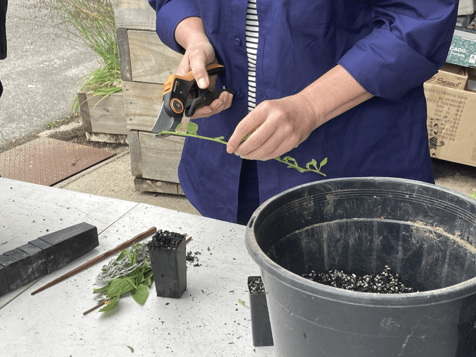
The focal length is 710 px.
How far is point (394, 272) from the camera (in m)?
0.97
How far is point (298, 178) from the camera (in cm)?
123.9
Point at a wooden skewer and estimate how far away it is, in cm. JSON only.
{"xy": [99, 258], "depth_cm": 120.3}
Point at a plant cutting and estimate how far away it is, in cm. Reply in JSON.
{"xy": [220, 140], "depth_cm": 121.4}
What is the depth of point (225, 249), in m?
1.22
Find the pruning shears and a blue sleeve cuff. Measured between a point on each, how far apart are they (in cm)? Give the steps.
Pruning shears: pixel (182, 100), depth ~ 114.4 cm
Blue sleeve cuff: pixel (387, 65), depth ~ 107.5 cm
Difference across the image ~ 31.7 cm
Depth difference = 114.4 - 107.5 = 6.9 cm
Straight-line distance = sqrt(difference across the image**2 + depth difference**2) = sqrt(31.7**2 + 6.9**2) = 32.4 cm
